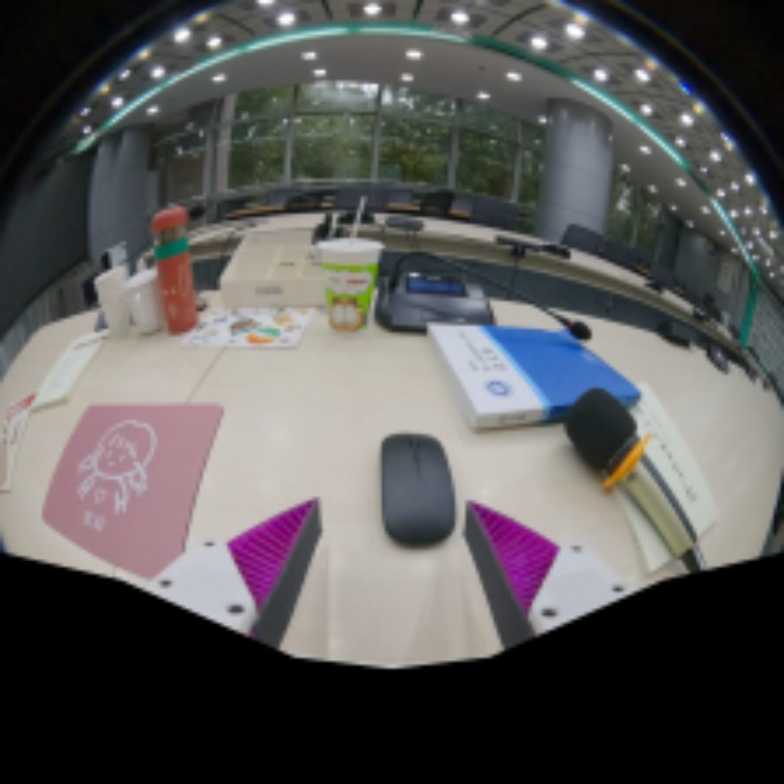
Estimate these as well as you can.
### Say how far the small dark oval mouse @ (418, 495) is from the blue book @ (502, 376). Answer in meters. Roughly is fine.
0.20 meters

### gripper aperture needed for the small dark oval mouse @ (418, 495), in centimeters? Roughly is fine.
5 centimeters

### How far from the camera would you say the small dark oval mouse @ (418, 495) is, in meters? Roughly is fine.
0.22 meters

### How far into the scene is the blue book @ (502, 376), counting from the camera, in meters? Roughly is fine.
0.35 meters

